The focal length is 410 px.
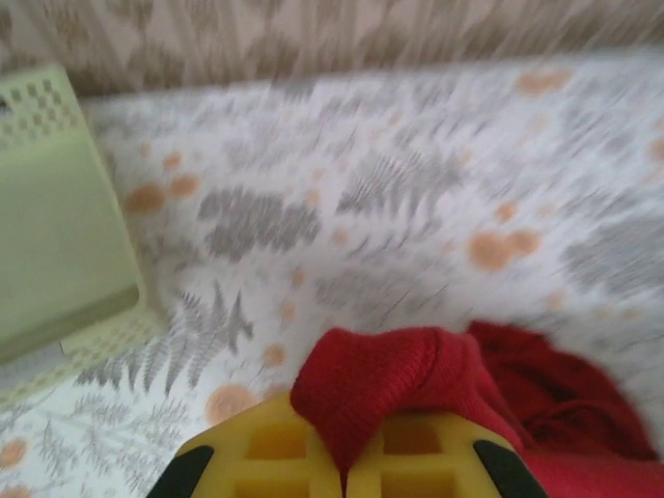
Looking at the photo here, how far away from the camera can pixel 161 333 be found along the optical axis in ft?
1.208

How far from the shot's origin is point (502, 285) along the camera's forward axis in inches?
15.93

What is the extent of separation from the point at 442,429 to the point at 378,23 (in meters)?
0.522

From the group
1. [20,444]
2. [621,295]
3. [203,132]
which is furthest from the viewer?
[203,132]

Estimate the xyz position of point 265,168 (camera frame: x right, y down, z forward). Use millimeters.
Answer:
(-79, -91, 456)

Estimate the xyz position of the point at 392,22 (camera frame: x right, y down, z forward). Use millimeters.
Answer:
(70, -278, 491)

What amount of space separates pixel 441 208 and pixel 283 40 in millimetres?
278

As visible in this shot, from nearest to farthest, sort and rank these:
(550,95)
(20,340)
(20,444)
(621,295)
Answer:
(20,444) < (20,340) < (621,295) < (550,95)

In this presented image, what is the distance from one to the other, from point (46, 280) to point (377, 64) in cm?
46.3

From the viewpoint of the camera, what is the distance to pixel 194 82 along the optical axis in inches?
20.34

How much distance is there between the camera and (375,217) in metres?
0.433

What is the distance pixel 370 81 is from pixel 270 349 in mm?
361

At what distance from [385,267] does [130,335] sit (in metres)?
0.239

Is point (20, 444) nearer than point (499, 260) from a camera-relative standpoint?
Yes

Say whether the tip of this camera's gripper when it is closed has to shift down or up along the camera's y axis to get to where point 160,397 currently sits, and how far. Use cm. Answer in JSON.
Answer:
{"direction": "down", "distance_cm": 9.4}

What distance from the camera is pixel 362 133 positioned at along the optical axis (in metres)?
0.484

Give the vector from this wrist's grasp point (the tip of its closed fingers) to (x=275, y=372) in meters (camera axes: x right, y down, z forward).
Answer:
(-0.055, 0.076, 0.266)

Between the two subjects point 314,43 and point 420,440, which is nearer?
point 420,440

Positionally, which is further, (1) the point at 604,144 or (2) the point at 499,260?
(1) the point at 604,144

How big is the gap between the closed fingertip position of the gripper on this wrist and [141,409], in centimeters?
31.6

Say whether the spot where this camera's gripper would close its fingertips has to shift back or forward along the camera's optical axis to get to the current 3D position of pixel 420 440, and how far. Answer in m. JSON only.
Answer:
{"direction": "back", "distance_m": 0.022}

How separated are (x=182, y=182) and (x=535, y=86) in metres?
0.465

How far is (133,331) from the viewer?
13.01 inches

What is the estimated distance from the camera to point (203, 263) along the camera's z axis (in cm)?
40.3

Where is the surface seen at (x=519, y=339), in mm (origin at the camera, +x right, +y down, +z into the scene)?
(167, 82, 366)

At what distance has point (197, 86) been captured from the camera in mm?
524

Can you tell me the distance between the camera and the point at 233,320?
1.243ft
